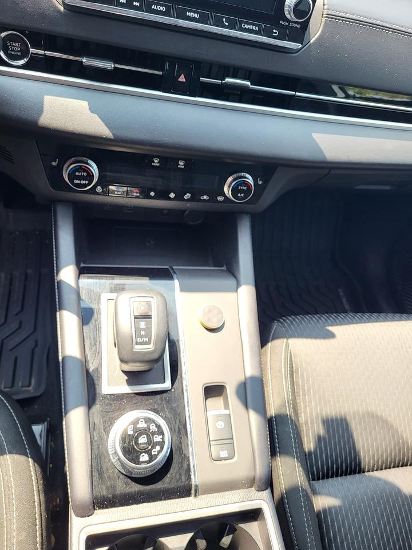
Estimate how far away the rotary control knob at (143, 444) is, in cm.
47.1
